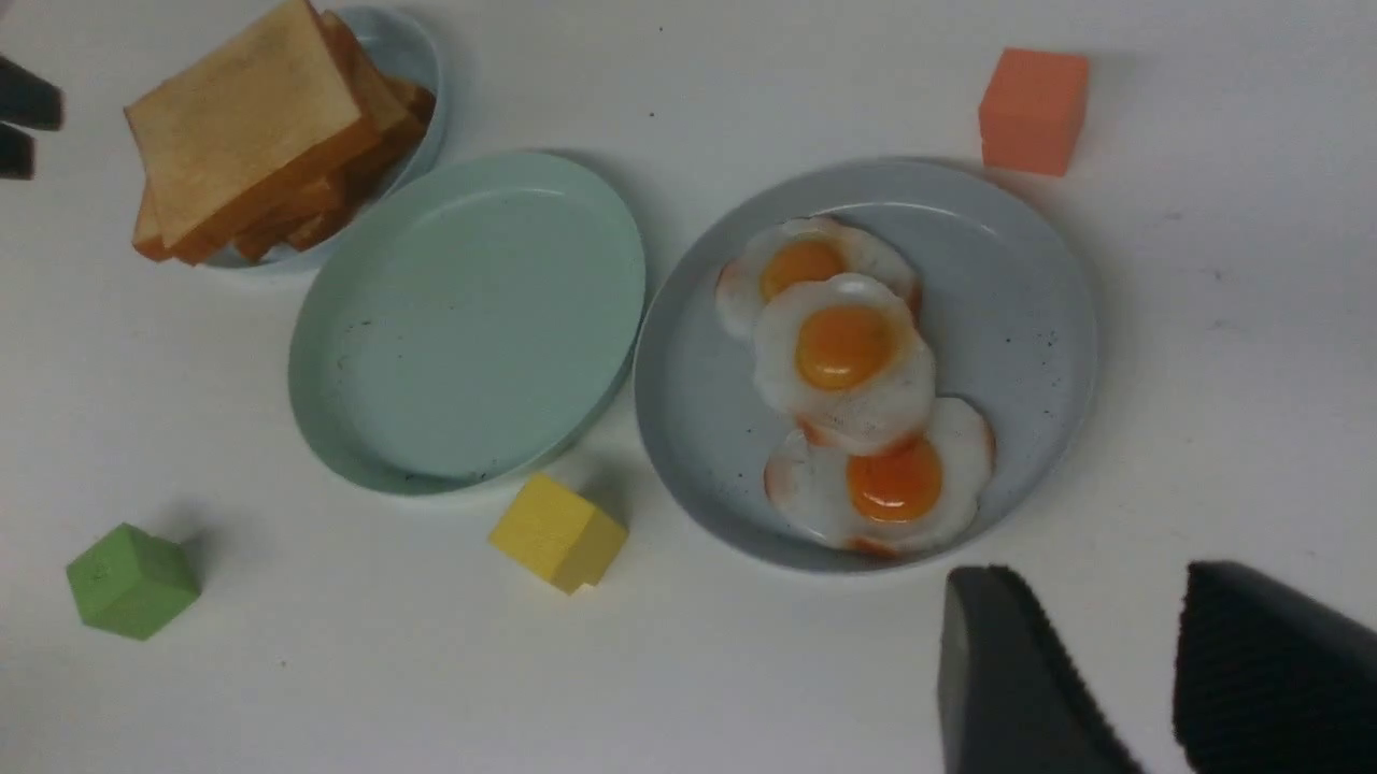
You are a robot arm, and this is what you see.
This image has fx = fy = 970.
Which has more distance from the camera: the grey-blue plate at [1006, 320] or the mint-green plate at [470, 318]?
The mint-green plate.
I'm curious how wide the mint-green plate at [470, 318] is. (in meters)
About 0.185 m.
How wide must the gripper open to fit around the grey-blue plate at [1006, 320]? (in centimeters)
About 18.6 cm.
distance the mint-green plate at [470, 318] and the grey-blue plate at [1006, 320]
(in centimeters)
About 25.5 cm.
